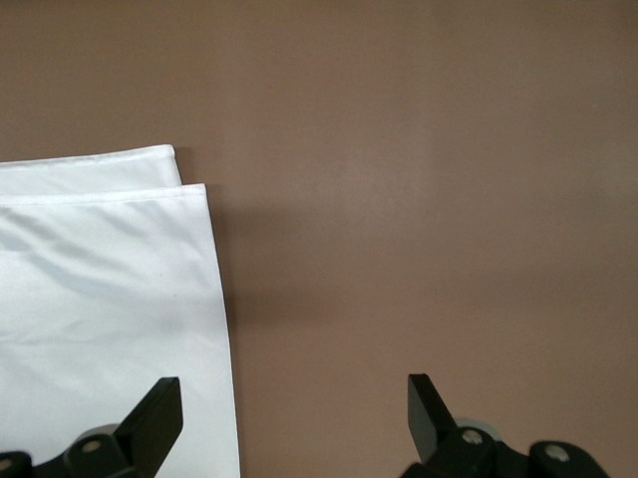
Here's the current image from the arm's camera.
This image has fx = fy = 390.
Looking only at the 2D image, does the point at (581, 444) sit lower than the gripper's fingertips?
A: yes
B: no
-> A
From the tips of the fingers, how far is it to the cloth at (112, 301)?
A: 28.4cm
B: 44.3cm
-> A
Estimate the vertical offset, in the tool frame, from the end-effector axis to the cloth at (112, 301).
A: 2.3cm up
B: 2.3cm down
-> B
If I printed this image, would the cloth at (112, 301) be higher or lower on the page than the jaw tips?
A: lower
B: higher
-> B
